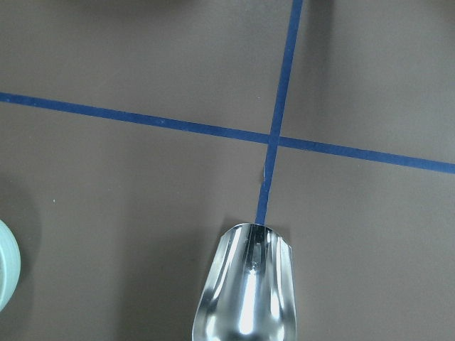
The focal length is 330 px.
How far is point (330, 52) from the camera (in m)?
0.340
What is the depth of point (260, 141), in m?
0.343
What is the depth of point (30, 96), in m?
0.352
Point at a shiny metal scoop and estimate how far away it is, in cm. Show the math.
Location: (247, 303)
Opposite edges: (206, 282), (292, 282)
Span in the image = 292 - 206 = 86 px
Real span ≈ 8.5 cm
Distance = focal length * real span / span in the image = 330 * 8.5 / 86 = 32.6 cm
